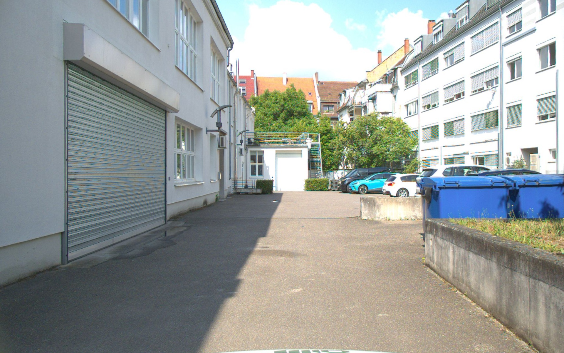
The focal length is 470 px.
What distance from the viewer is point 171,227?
13397 mm

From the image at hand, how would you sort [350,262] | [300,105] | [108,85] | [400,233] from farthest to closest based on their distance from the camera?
[300,105] → [400,233] → [108,85] → [350,262]

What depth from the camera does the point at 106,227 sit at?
974 cm

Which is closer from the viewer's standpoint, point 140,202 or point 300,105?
point 140,202

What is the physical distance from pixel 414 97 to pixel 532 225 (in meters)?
47.1

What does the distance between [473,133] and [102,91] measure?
3496 centimetres

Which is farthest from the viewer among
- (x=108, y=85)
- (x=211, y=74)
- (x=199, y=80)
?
(x=211, y=74)

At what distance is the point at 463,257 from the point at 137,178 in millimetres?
8244

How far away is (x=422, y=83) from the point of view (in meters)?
49.1

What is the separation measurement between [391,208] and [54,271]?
10316mm

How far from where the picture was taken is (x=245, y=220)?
47.8 ft

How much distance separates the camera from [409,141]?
49060 mm

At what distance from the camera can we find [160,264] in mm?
7943

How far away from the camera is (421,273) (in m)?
6.97

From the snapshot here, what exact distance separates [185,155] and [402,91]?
136ft

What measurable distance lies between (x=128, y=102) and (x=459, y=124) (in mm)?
35491

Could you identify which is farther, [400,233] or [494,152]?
[494,152]

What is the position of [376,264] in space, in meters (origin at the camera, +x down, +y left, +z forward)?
(1.39, -1.46, 7.65)

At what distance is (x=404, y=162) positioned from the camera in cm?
5447

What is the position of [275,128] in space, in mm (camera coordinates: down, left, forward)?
(-6394, 1587, 70361)

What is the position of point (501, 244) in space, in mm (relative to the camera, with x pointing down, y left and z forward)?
(676, -2142, 4724)

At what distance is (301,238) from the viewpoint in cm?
1104

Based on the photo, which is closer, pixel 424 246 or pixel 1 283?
pixel 1 283
